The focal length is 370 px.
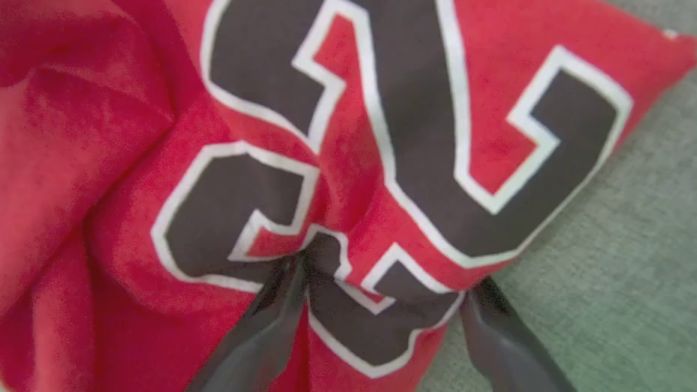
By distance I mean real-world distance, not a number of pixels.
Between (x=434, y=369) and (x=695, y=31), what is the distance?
90mm

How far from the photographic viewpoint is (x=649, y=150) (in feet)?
0.216

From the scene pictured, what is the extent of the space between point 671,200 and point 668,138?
0.47 inches

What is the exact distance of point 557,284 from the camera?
0.075 meters

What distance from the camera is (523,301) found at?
0.257 ft

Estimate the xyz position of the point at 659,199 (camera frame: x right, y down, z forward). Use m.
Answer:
(0.061, 0.000, 0.066)

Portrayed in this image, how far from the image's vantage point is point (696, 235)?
0.210 feet

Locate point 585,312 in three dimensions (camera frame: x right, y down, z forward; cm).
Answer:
(5.1, 2.5, 7.4)

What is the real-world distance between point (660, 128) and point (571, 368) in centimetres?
5.4

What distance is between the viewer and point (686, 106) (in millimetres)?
63

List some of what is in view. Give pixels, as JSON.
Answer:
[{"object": "numbered garment", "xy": [128, 172]}]

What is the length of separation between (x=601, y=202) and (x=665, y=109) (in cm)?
2.1

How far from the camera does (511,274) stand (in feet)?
0.259

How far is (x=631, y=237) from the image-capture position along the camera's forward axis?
6.9cm

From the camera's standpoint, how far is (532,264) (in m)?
0.077
